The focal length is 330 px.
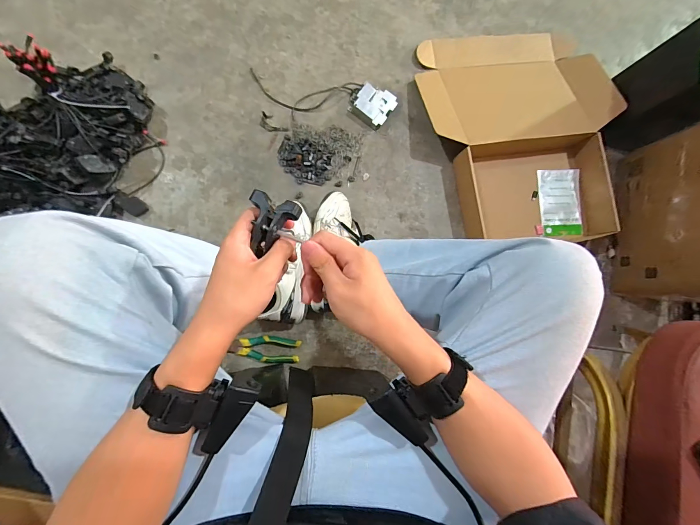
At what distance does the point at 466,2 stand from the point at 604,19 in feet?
1.369

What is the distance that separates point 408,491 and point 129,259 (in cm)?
38.2

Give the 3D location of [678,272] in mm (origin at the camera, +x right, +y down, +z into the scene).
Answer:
(792, 24, 790)

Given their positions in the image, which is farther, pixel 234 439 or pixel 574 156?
pixel 574 156

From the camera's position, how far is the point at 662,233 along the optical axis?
0.807 metres

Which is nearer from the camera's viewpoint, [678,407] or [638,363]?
[678,407]

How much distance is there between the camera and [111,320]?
1.006ft

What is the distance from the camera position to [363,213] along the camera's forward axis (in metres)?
0.821

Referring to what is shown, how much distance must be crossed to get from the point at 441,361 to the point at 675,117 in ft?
2.927

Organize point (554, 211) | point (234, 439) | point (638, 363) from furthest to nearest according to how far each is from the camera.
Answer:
point (554, 211) > point (638, 363) > point (234, 439)

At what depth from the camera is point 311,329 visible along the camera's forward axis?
0.797 m

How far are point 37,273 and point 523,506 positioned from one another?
465mm

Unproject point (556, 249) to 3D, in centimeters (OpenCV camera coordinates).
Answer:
(23.1, -1.5, 36.8)

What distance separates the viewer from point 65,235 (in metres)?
0.303

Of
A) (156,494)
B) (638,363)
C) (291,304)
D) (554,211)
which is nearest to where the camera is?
(156,494)

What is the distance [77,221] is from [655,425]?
2.296 ft

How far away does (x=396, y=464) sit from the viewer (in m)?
0.353

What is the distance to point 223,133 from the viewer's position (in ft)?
2.595

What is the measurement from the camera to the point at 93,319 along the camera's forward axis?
0.297 meters

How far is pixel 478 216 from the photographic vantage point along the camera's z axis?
0.792 meters

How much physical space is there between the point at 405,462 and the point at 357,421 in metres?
0.067

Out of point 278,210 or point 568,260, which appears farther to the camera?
point 568,260

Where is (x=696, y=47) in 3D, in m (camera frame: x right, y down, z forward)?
(0.704, -0.437, 0.666)
